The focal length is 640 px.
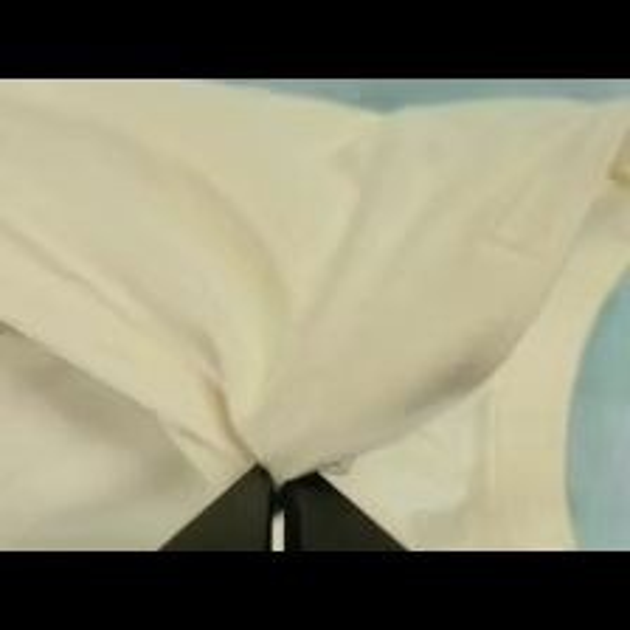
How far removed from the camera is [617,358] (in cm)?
22.4

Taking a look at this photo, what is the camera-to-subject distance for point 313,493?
0.16 metres

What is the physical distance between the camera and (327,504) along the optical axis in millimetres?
155

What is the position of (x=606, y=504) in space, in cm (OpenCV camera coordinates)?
(12.2, 5.6, 23.7)

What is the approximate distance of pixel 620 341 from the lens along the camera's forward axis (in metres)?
0.22

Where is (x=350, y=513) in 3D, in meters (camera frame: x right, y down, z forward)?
(0.018, 0.038, 0.151)

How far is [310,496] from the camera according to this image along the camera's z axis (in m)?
0.16

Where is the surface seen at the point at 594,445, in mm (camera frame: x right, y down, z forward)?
(116, 34, 233)

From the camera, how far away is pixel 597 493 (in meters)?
0.24

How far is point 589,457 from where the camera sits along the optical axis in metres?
0.23

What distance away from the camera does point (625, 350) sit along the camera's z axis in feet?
0.73

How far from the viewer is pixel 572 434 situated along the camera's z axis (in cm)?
23.5
